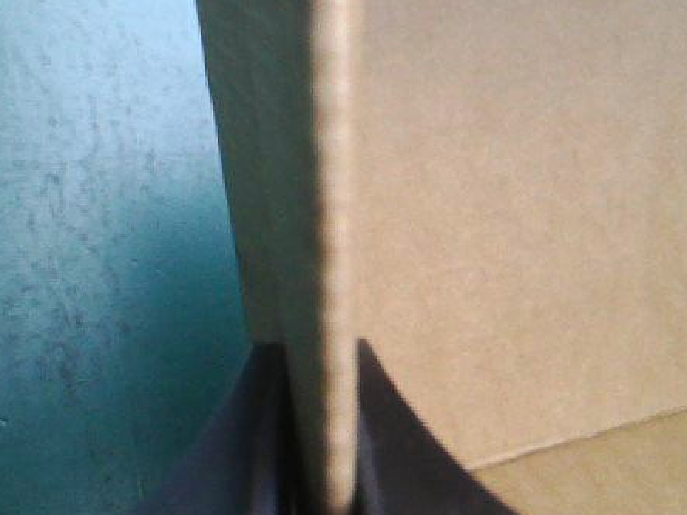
(1) what depth is the point at (x=156, y=498) at
[A] 4 cm
[B] 8 cm
Solution: B
(2) Camera distance of the point at (x=238, y=383)?
[A] 21 cm
[B] 10 cm
Solution: B
(3) The point at (x=238, y=475) vs the point at (x=139, y=20): is the first one nearer the camera?
[A] No
[B] Yes
Solution: B
(4) Depth estimate for the point at (x=94, y=228), please.
[A] 30 cm
[B] 43 cm
Solution: A
(5) Compute the depth of the point at (x=28, y=96) in camera coordinates.
[A] 29 cm
[B] 59 cm
Solution: A
(6) Is it more than 69 cm from the camera to the point at (x=74, y=393)?
[A] No
[B] Yes
Solution: A
(7) What's the straight distance from the point at (x=28, y=96) over to the point at (x=238, y=475)?
[A] 12 cm
[B] 6 cm
[C] 3 cm
[D] 26 cm
Solution: D
